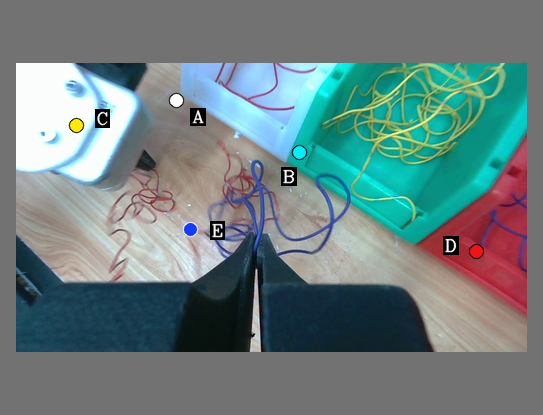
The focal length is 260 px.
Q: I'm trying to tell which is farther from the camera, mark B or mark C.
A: Mark B.
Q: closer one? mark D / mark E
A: Mark D.
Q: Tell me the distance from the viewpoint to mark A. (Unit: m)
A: 0.274 m.
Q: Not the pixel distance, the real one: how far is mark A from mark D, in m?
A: 0.298 m.
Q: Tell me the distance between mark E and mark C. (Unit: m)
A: 0.167 m.
